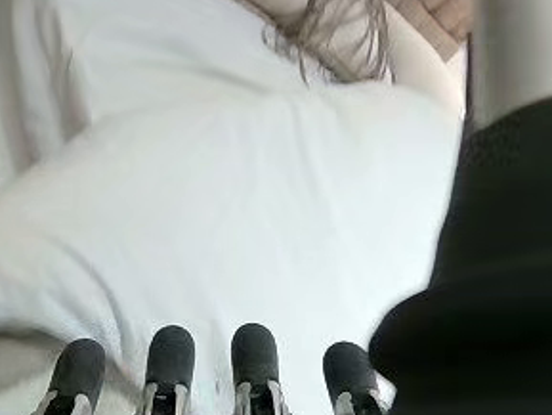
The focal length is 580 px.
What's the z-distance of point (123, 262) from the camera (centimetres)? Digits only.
39.6
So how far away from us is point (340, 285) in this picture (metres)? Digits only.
0.497
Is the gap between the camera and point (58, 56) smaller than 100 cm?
Yes
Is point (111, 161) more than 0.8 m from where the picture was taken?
No
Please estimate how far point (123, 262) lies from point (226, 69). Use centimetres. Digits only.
52.3
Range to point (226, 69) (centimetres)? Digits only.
85.9
